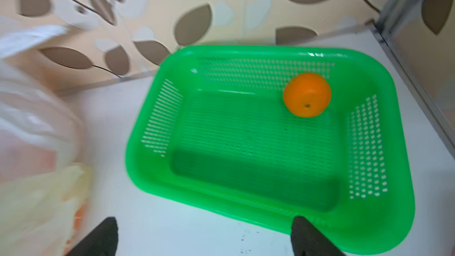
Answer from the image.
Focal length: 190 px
[request] With 40 cm more along my pointing direction, would I still be short of the green basket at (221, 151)? Write 1 for yes and 0 for no.
[reply] 0
[request] With 50 cm more along my pointing direction, would I still be short of the white bag at (22, 129)? Write 1 for yes and 0 for no.
[reply] 0
[request] What lateral offset do the fingertips have to make up to be aligned with the green basket?
[reply] right by 3.6 cm
[request] L/R offset to the white bag at (22, 129) from the tips?
[reply] left by 32.6 cm
